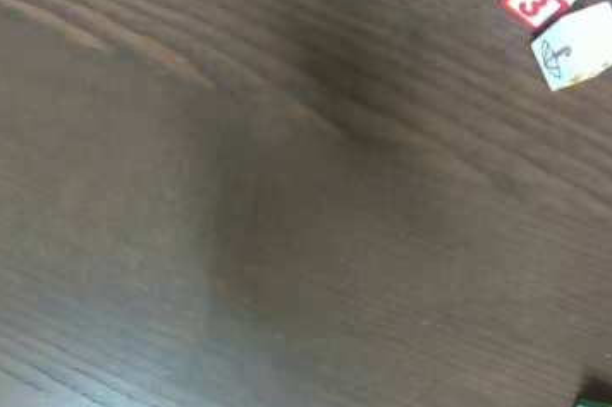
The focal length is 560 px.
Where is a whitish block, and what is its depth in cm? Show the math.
Pixel: (580, 47)
Edge pixels: (565, 15), (594, 74)
Size in pixels = √((594 - 565)² + (74 - 15)²) = 66 px
Physical size ≈ 3.4 cm
Distance = focal length × physical size / size in pixels = 560 × 3.4 / 66 = 28.8 cm
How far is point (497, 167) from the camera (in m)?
0.307
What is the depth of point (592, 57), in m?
0.284
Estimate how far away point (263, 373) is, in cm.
29.0
